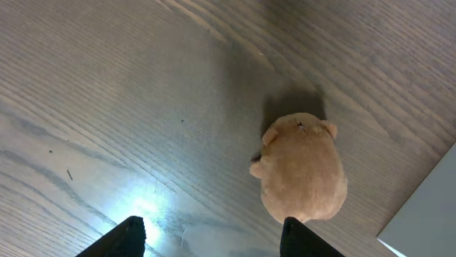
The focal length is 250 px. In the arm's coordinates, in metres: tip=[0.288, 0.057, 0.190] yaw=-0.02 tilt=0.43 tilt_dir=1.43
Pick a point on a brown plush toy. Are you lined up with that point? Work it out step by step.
Brown plush toy: at (299, 170)
Where the gripper would land: (199, 164)
Gap right in the picture ≈ 0.086 m
Gap up in the picture ≈ 0.005 m, after correcting for the viewing angle (in raw pixels, the point is below the landing spot)
Picture right, in the arm's axes = (cos(yaw), sin(yaw)) = (cos(-0.02), sin(-0.02)) = (1.000, -0.020)
Picture up, in the arm's axes = (-sin(yaw), cos(yaw)) = (0.020, 1.000)
Move = gap right · picture right + gap up · picture up = 0.086 · (1.000, -0.020) + 0.005 · (0.020, 1.000) = (0.086, 0.003) m
New position = tip + move = (0.288, 0.057) + (0.086, 0.003) = (0.374, 0.060) m
Length of the move = √(0.086² + 0.003²) = 0.086 m
Lined up (within 0.02 m)? 0.086 ≥ 0.02, so no
